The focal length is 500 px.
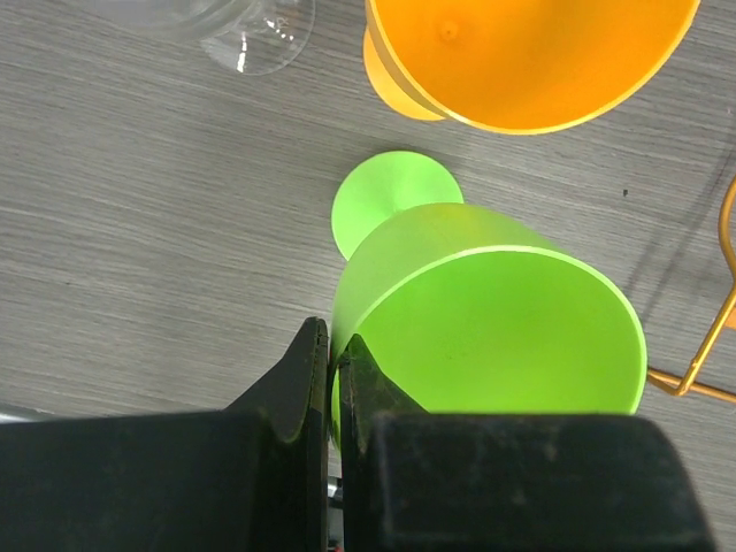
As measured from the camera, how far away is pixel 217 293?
0.309 meters

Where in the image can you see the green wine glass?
[488, 305]

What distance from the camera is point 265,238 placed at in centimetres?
30.0

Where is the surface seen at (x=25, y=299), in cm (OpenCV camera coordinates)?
(-21.9, 1.5, 30.7)

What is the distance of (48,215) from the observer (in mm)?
292

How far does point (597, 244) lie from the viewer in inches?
12.08

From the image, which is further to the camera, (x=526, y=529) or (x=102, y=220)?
(x=102, y=220)

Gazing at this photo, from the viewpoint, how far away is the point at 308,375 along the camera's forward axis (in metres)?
0.099

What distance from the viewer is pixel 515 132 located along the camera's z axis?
0.124 metres

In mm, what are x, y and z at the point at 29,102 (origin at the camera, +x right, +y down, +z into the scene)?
(-193, -99, 273)

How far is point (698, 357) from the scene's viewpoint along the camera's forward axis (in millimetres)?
274

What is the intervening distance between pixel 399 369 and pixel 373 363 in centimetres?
6.8

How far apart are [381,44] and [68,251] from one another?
10.25 inches

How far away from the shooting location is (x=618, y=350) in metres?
0.136

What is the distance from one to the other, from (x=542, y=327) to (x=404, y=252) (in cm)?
6.4

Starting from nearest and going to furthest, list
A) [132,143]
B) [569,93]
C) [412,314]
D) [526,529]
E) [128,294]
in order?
1. [526,529]
2. [569,93]
3. [412,314]
4. [132,143]
5. [128,294]

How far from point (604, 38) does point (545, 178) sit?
15.7 cm

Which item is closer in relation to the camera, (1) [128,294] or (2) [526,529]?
(2) [526,529]
